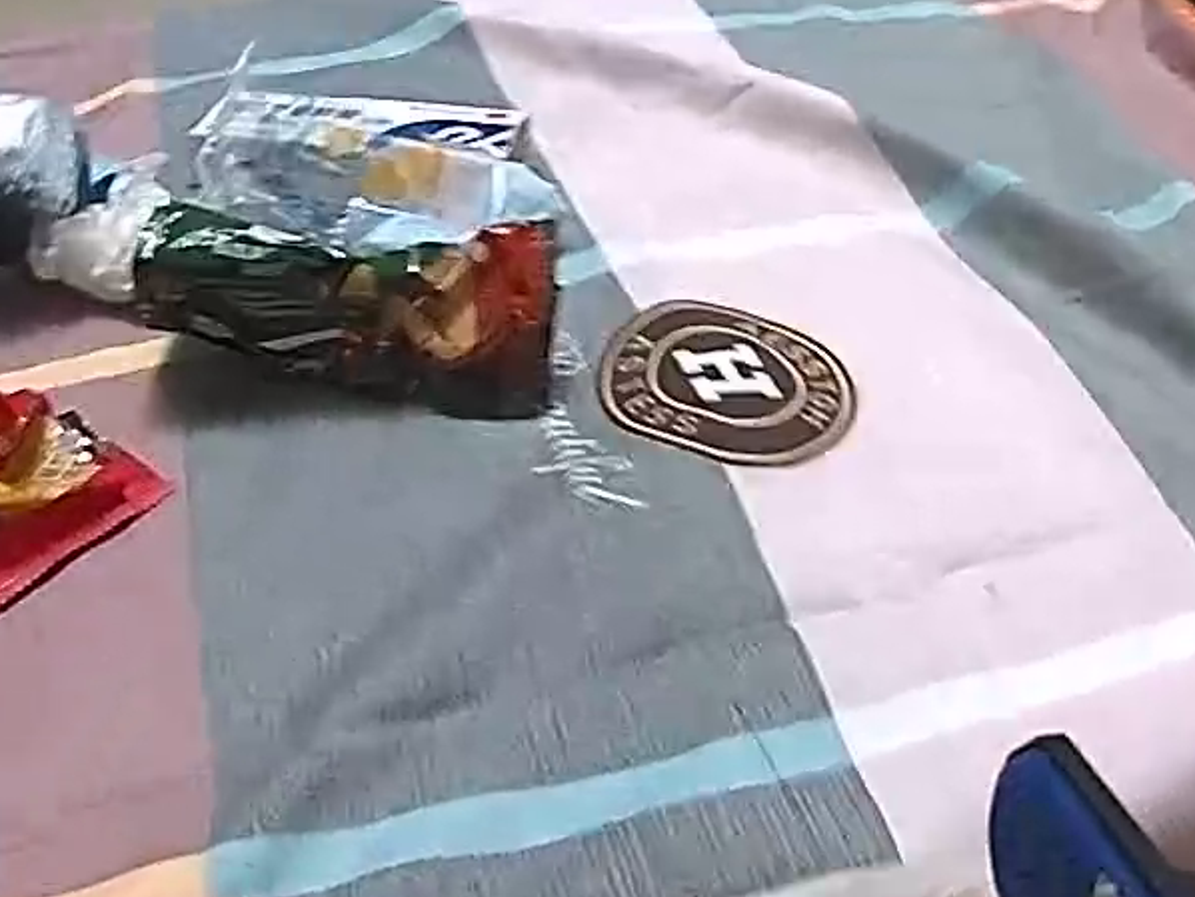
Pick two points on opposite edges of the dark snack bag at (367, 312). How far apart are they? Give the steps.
Physical size: about 13.0 cm
Opposite edges: (136, 300), (552, 322)
Size in pixels = sqrt((552 - 136)^2 + (322 - 300)^2) = 417 px
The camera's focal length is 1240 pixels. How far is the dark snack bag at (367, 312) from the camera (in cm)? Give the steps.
Depth = focal length * physical size / size in pixels = 1240 * 13.0 / 417 = 38.7 cm
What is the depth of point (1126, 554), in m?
0.317
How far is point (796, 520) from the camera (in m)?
0.336
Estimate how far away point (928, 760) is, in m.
0.275
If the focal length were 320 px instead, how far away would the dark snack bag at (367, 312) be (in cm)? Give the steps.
Depth = focal length * physical size / size in pixels = 320 * 13.0 / 417 = 10.0 cm
